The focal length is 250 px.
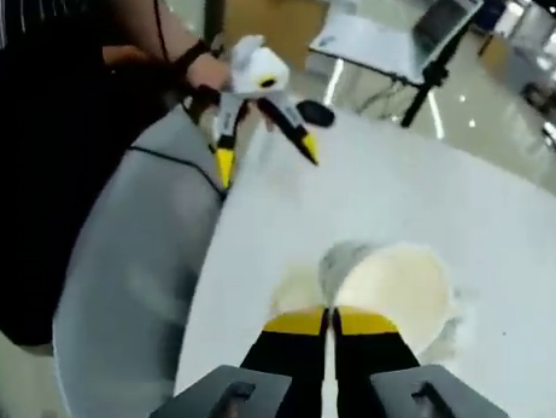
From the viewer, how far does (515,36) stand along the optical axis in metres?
2.304

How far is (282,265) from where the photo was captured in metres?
0.388

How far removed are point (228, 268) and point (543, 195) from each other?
3.414 feet

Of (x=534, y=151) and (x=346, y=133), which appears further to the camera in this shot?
(x=534, y=151)

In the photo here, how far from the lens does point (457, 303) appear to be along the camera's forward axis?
12.14 inches

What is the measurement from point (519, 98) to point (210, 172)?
543.5cm

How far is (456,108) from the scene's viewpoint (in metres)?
2.217

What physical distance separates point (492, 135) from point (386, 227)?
289.6 centimetres

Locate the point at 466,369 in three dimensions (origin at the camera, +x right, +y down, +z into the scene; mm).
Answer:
(316, 303, 301)

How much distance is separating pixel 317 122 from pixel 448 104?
2630mm

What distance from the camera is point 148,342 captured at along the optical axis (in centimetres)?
31.1

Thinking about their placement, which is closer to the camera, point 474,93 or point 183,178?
point 183,178

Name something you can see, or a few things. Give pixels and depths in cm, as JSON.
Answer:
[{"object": "grey chair", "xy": [127, 288], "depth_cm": 28.5}, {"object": "stand", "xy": [421, 100], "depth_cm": 62.2}]

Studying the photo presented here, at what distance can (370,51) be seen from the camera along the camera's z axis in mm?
495

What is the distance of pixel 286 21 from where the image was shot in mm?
1536

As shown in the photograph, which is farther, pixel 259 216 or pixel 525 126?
pixel 525 126

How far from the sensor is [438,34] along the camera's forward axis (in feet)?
1.218

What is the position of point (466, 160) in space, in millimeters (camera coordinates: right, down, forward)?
(514, -133, 560)
